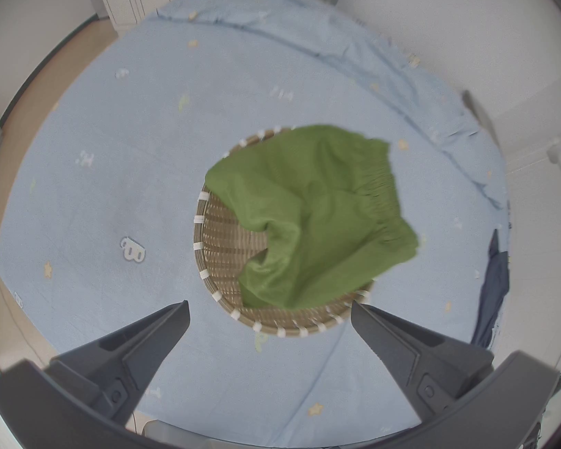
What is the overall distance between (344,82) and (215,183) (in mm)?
447

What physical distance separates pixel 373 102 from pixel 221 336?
0.623 metres

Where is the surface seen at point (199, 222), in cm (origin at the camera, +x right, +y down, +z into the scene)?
(-9.0, -0.1, 18.5)

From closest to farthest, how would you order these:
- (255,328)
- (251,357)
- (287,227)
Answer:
(287,227) < (255,328) < (251,357)

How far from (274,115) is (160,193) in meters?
0.255

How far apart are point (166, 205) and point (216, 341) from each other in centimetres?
23.4

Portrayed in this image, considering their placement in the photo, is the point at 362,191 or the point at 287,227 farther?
the point at 362,191

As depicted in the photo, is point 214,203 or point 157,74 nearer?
point 214,203

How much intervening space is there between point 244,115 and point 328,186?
0.223 meters

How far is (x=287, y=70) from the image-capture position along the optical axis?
0.339 meters

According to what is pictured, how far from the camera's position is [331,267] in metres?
0.204

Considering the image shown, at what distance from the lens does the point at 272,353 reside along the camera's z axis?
0.260 metres

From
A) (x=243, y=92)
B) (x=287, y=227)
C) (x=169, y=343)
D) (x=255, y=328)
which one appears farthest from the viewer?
(x=243, y=92)

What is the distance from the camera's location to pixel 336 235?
217mm

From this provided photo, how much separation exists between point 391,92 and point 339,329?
60.9 centimetres

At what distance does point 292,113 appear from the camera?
1.060 ft

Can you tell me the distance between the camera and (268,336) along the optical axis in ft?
0.864

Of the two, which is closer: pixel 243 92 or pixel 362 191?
pixel 362 191

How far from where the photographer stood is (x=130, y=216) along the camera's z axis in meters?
0.237

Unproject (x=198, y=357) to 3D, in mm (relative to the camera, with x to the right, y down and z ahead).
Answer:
(-132, 219, 234)

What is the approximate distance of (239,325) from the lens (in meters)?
0.256

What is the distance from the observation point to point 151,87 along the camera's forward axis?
0.266 metres

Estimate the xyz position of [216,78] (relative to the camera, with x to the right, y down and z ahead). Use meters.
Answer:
(-0.134, -0.313, 0.299)
